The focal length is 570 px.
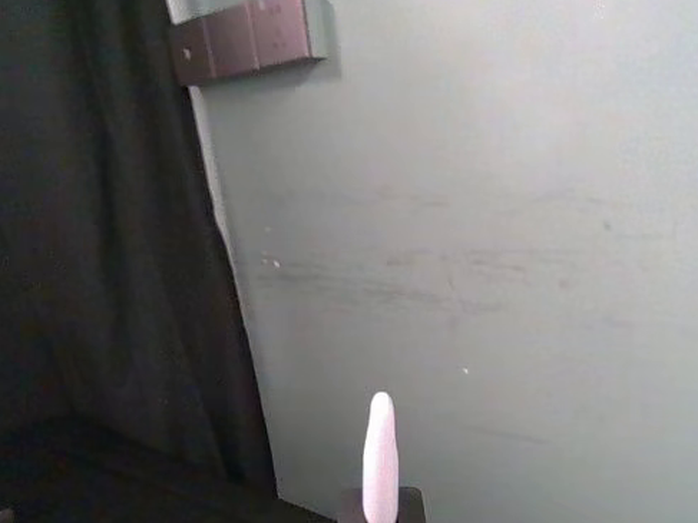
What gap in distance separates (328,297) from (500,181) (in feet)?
1.08

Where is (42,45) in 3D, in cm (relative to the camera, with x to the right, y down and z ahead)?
(-42.5, -29.9, 78.6)

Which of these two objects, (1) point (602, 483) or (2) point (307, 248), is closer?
(1) point (602, 483)

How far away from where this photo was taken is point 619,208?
0.62 meters

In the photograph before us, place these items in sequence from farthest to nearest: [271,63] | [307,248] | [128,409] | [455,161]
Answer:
1. [128,409]
2. [307,248]
3. [271,63]
4. [455,161]

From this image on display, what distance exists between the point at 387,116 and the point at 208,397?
582mm

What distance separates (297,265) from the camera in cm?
90.3

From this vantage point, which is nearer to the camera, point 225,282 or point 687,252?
point 687,252

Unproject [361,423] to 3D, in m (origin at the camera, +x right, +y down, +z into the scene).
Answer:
(0.021, 0.268, 0.919)

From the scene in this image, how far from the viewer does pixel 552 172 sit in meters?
0.65

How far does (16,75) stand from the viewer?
77.2cm

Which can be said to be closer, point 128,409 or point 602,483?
point 602,483

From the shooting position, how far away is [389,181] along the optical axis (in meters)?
0.77

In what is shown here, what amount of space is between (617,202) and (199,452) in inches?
31.47

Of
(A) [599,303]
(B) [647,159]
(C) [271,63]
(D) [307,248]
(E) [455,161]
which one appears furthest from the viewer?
(D) [307,248]

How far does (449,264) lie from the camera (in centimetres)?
75.1

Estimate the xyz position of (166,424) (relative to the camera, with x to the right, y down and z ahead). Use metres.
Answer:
(-0.323, 0.290, 0.980)

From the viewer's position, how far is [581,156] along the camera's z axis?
626mm

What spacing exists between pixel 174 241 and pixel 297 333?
0.25 meters

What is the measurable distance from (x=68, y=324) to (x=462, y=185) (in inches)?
24.91

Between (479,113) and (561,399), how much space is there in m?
0.37

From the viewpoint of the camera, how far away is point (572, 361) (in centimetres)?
69.2

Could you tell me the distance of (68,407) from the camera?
0.90m
